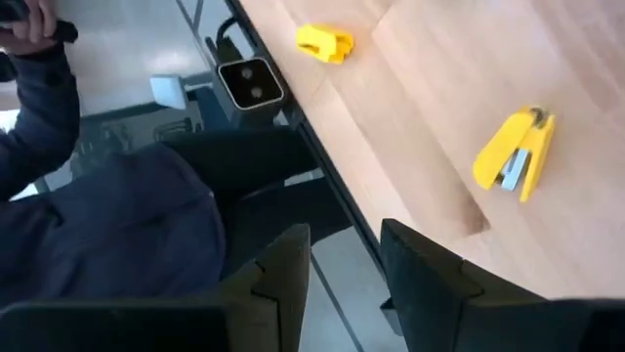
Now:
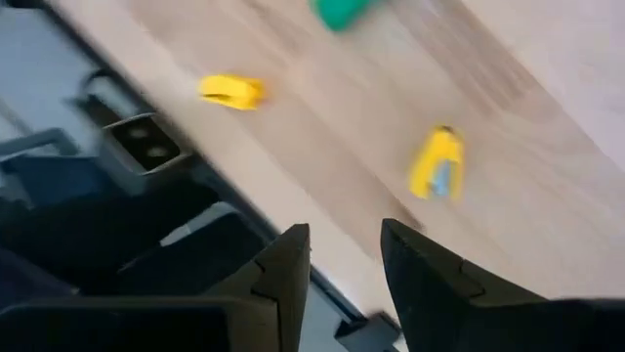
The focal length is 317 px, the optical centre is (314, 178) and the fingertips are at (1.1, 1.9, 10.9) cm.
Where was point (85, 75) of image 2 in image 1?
[225, 20]
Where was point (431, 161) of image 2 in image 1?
[502, 148]
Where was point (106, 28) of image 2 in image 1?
out of view
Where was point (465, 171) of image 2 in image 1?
[544, 165]
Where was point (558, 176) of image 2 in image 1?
out of view
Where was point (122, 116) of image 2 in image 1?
[240, 58]
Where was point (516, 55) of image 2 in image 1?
out of view
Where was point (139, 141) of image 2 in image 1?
[247, 81]
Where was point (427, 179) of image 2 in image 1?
[497, 168]
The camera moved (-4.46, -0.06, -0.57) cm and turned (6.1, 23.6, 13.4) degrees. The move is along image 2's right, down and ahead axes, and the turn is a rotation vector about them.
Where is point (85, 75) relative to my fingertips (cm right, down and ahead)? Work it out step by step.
Match in image 1: (225, 20)
Lens distortion: small
Without the rotation = (225, 20) rotated by (-6.1, -23.6, -13.4) degrees = (23, 72)
Shift in x = 23 - 85 = -62 px
Pixels from centre = 23 - 314 = -291 px
Depth = (focal length * move right - pixels from centre * move ahead) / shift = (317 * (-4.46) - (-291) * (-0.57)) / (-62) = (-1413.82 - 165.87) / (-62) = -1579.69 / (-62) = 25.5 cm
Right of the camera ~ -18.6 cm
Down from the camera ~ -8.4 cm
Offset = (right, down, depth) - fingertips = (-18.6, -8.4, 25.5) - (1.1, 1.9, 10.9) = (-19.7, -10.3, 14.6) cm
Between the fingers? no
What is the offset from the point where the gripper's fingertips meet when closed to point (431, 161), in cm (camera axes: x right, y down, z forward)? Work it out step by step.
Match in image 1: (502, 148)
Lens distortion: small
Without the rotation = (502, 148) rotated by (-6.1, -23.6, -13.4) degrees = (347, 161)
Shift in x = 347 - 431 = -84 px
Pixels from centre = 347 - 314 = 33 px
Depth = (focal length * move right - pixels from centre * move ahead) / shift = (317 * (-4.46) - 33 * (-0.57)) / (-84) = (-1413.82 - (-18.81)) / (-84) = -1395.01 / (-84) = 16.6 cm
Right of the camera = (x - centre x) * depth / focal length = (431 - 314) * 16.6 / 317 = 6.1 cm
Down from the camera = (y - centre y) * depth / focal length = (161 - 178) * 16.6 / 317 = -0.9 cm
Offset = (right, down, depth) - fingertips = (6.1, -0.9, 16.6) - (1.1, 1.9, 10.9) = (5.0, -2.8, 5.7) cm
Between the fingers? no
